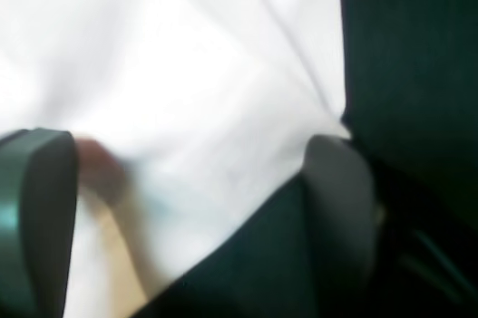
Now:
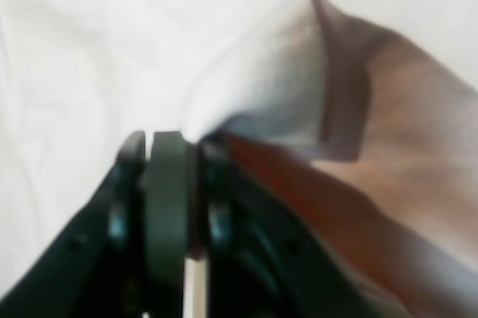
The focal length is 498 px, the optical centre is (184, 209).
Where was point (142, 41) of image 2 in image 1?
out of view
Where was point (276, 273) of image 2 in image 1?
on the gripper
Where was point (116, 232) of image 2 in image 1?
on the gripper
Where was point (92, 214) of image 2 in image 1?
on the gripper
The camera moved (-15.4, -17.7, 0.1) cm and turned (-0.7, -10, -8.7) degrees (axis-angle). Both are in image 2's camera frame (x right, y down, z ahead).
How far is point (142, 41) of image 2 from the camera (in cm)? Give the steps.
Same point in image 1: out of view, so can't triangulate
Estimated depth: about 25.6 cm
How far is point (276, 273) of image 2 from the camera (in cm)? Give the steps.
Same point in image 1: it moves with the camera, so can't triangulate
Estimated depth: about 7.7 cm
